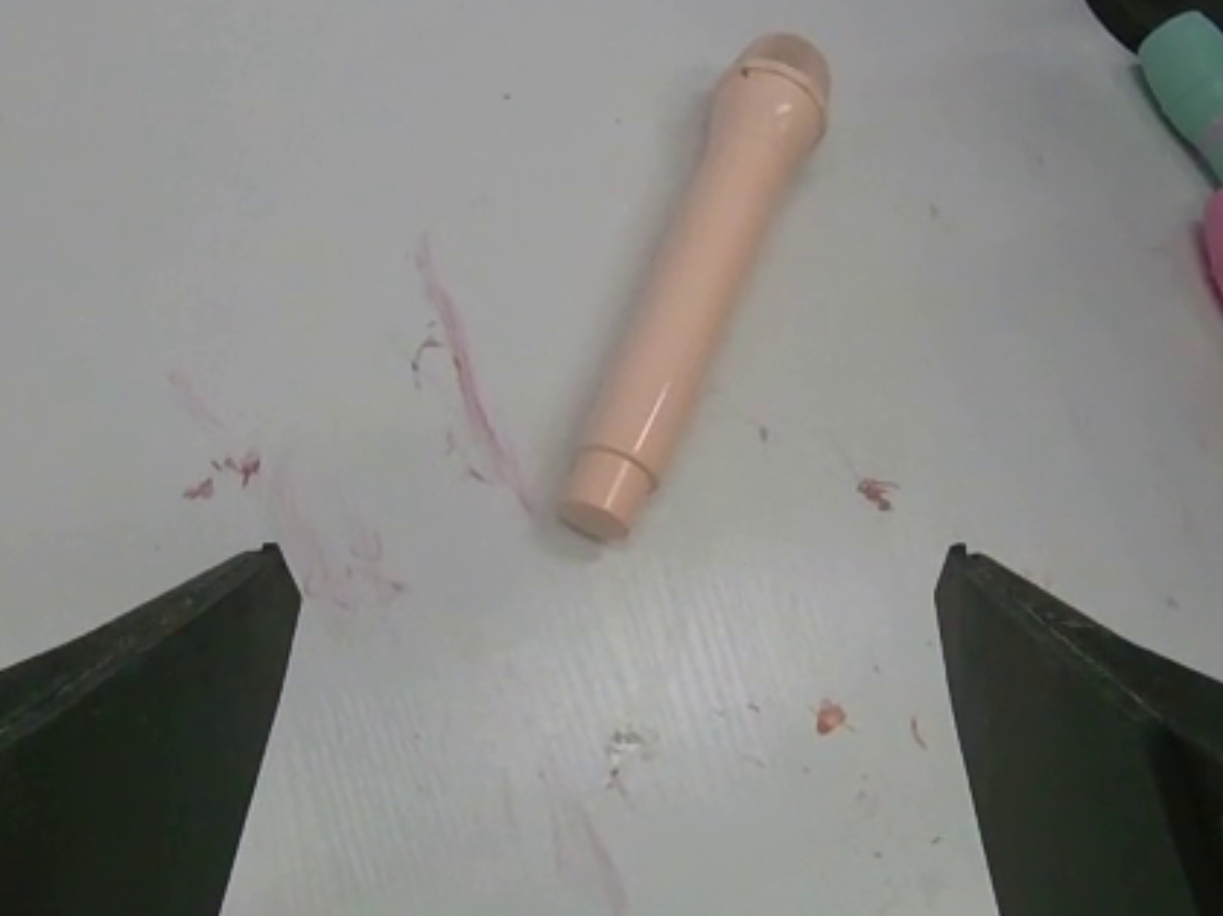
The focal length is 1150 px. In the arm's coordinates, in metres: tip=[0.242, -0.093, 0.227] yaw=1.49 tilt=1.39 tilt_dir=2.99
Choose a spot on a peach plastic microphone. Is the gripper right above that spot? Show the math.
Peach plastic microphone: pixel (774, 91)
Spot straight below the gripper: (386, 847)
Error right in the image: about 0.113 m
Error up in the image: about 0.284 m
Image right, in the arm's axes = (cos(yaw), sin(yaw)) = (cos(1.49), sin(1.49)) = (0.081, 0.997)
Image up, in the arm's axes = (-sin(yaw), cos(yaw)) = (-0.997, 0.081)
Move = error right * image right + error up * image up = 0.113 * (0.081, 0.997) + 0.284 * (-0.997, 0.081) = (-0.274, 0.136) m
Target = tip + move = (0.242, -0.093) + (-0.274, 0.136) = (-0.032, 0.043) m
Distance to move = sqrt((-0.274)^2 + 0.136^2) = 0.306 m
Lined up (within 0.02 m)? 0.306 >= 0.02, so no
